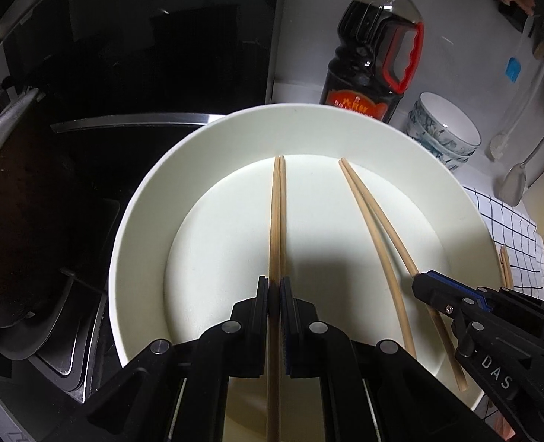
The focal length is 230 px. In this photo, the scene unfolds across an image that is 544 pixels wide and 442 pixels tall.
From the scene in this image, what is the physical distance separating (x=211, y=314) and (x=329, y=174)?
0.550 ft

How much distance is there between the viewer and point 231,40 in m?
0.20

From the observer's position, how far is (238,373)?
66 mm

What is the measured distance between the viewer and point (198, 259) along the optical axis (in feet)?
0.54

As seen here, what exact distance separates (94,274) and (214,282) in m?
0.12

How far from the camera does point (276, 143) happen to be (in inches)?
8.32

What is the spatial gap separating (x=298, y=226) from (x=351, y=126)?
0.12m

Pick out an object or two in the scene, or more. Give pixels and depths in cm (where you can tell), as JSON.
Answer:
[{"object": "wok", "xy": [17, 207]}, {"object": "dark soy sauce bottle", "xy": [378, 59], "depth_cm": 18.0}, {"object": "white plate", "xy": [207, 144], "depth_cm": 16.8}]

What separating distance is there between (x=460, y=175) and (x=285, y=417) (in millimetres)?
453

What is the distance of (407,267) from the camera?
0.551ft

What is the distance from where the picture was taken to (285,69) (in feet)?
0.97

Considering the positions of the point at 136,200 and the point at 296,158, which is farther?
the point at 296,158

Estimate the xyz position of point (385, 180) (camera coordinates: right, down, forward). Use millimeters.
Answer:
(125, -45, 228)

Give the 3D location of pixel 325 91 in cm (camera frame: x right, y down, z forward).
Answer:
(6.7, -16.1, 24.6)

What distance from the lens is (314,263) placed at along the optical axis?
0.17 metres

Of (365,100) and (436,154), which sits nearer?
(365,100)

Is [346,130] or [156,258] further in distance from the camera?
[346,130]

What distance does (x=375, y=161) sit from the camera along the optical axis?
0.727 ft
